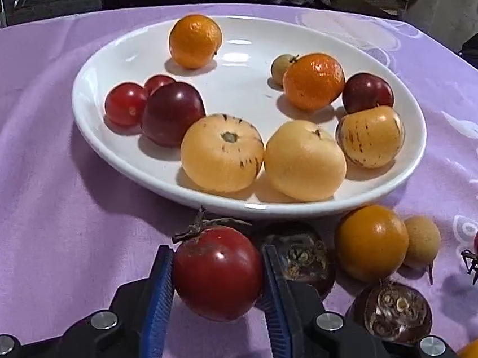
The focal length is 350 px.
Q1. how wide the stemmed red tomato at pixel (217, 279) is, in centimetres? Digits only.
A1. 3.0

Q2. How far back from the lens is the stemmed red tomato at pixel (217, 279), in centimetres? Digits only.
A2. 10.3

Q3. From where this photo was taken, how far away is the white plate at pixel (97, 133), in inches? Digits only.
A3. 7.5

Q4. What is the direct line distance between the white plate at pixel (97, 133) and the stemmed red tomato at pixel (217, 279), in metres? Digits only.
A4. 0.124

